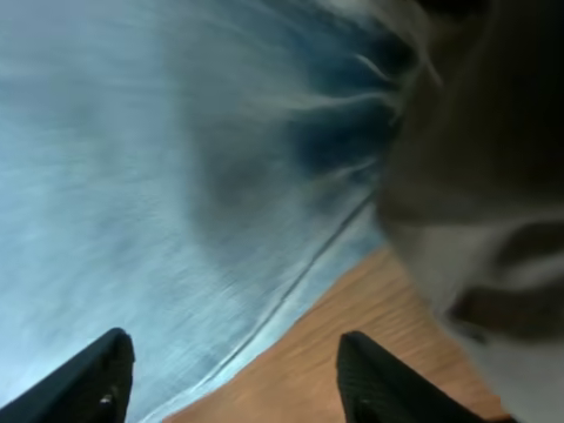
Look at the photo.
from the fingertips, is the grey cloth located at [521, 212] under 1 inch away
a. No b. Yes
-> a
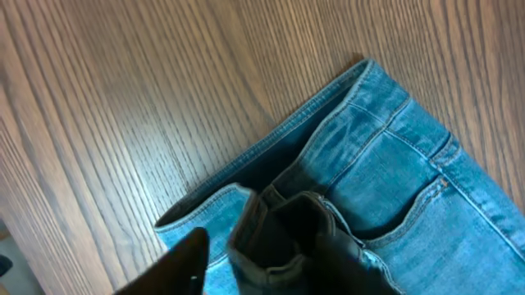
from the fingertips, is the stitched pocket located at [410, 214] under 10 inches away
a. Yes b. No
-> a
